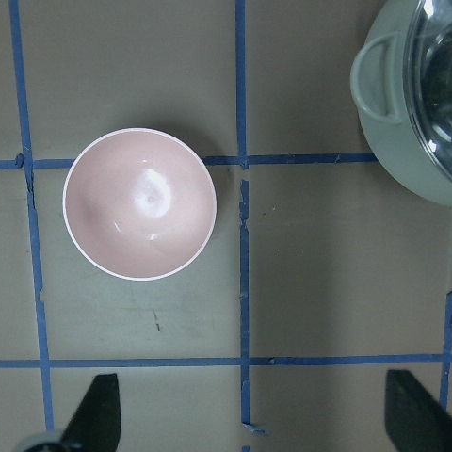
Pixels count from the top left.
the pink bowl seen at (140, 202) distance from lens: 0.483 m
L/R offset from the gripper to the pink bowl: left: 0.098 m
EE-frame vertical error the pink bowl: up: 0.048 m
